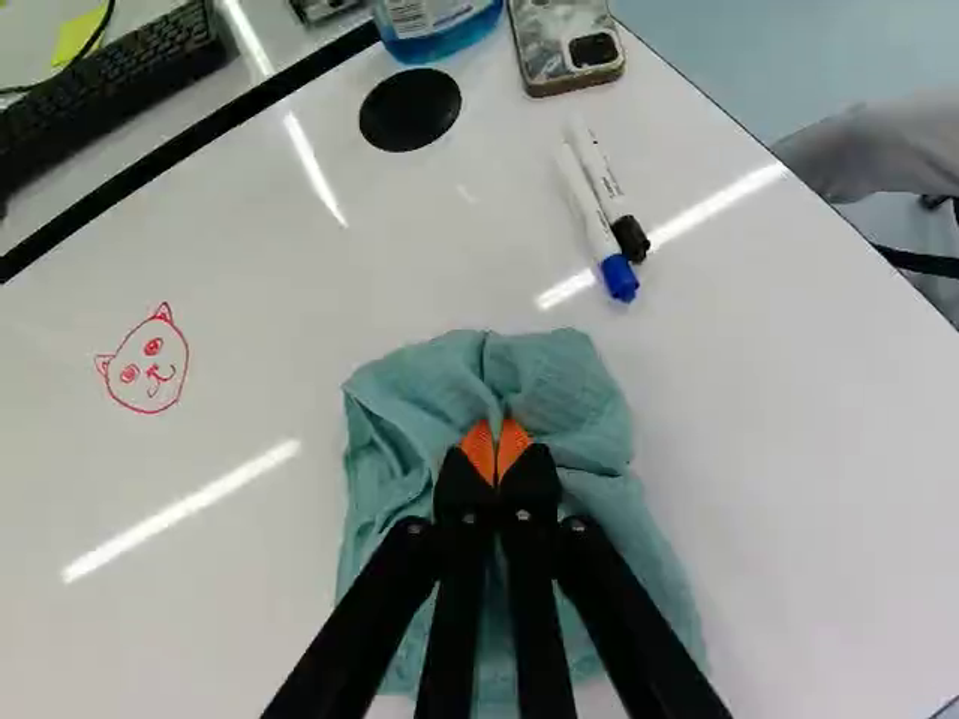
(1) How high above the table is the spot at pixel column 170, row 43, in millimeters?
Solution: 33
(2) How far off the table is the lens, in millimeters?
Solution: 223
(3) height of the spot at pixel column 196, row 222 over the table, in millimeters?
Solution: 0
